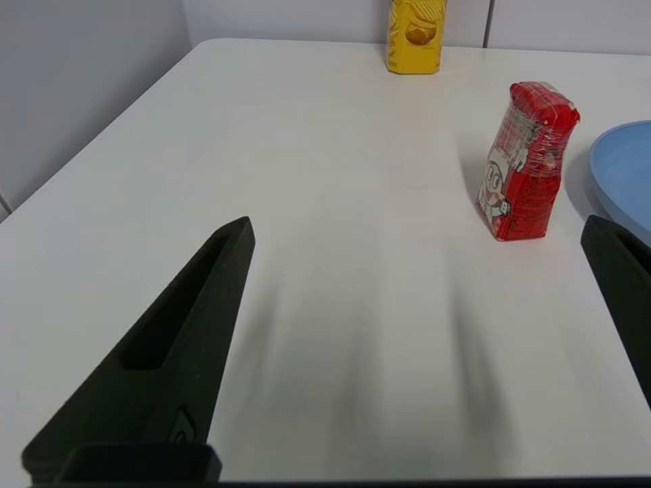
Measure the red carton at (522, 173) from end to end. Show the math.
True size ≈ 9.5 cm
Edges: (503, 240), (549, 85)
Size in the image = √((549 - 503)² + (240 - 85)²) = 162 px
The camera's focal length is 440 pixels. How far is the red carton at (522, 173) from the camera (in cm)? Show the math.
Depth = focal length · true size / size in the image = 440 · 9.5 / 162 = 25.8 cm
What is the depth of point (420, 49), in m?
0.49
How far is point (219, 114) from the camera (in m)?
0.41
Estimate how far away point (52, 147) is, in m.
0.34
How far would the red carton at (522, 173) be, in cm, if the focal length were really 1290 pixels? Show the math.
Depth = focal length · true size / size in the image = 1290 · 9.5 / 162 = 75.6 cm
